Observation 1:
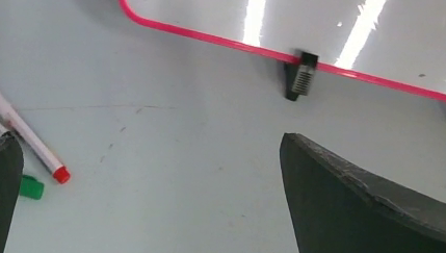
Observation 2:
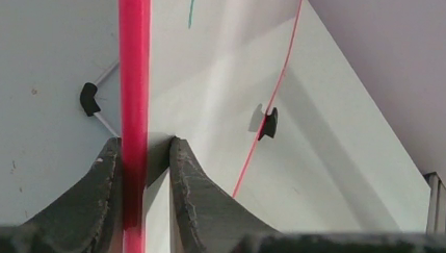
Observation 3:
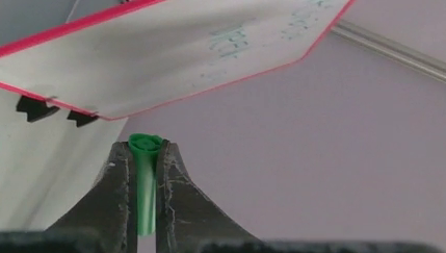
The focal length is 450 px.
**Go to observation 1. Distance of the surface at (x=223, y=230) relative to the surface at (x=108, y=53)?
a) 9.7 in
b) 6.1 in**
b

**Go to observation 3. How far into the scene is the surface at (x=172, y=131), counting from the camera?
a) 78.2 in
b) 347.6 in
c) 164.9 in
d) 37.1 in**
d

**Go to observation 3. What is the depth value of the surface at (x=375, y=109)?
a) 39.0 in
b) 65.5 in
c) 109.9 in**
a

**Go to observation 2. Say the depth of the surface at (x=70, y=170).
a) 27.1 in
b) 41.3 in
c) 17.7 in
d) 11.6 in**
d

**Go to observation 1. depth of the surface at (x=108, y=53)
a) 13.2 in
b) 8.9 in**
a

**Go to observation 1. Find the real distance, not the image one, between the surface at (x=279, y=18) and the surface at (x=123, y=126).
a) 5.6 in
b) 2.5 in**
a

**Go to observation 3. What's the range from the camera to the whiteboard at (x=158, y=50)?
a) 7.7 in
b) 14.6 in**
b

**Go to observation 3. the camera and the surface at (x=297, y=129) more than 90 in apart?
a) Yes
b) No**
b

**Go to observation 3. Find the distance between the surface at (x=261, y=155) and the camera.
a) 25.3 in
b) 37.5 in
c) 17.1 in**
b

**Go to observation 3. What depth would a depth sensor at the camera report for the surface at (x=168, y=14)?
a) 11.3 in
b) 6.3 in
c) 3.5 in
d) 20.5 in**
a

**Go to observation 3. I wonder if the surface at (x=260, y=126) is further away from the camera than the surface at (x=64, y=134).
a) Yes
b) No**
a

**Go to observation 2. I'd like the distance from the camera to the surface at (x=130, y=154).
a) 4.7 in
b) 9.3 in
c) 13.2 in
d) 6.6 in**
a

